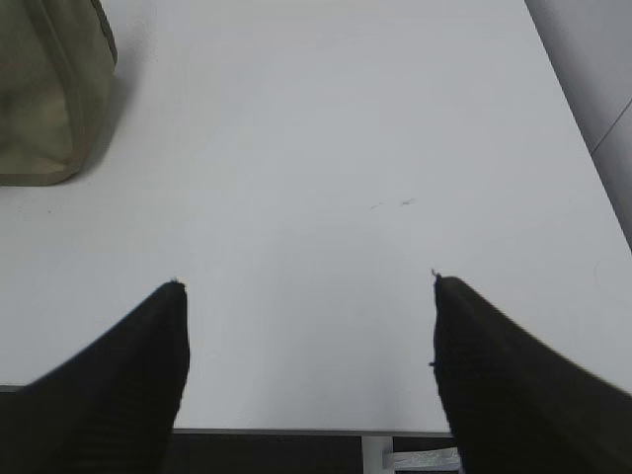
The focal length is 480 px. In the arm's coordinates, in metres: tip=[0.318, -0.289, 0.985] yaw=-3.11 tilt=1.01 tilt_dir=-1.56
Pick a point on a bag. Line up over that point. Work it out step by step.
Bag: pixel (57, 49)
Where the gripper would land: (300, 454)
Error right in the image: about -0.179 m
Error up in the image: about 0.262 m
Image right, in the arm's axes = (cos(yaw), sin(yaw)) = (cos(-3.11), sin(-3.11)) = (-1.000, -0.032)
Image up, in the arm's axes = (-sin(yaw), cos(yaw)) = (0.032, -1.000)
Move = error right * image right + error up * image up = -0.179 * (-1.000, -0.032) + 0.262 * (0.032, -1.000) = (0.187, -0.256) m
New position = tip + move = (0.318, -0.289) + (0.187, -0.256) = (0.505, -0.545) m
Length of the move = sqrt(0.187^2 + (-0.256)^2) = 0.317 m
Lined up to begin with (within 0.02 m)? 0.317 >= 0.02, so no
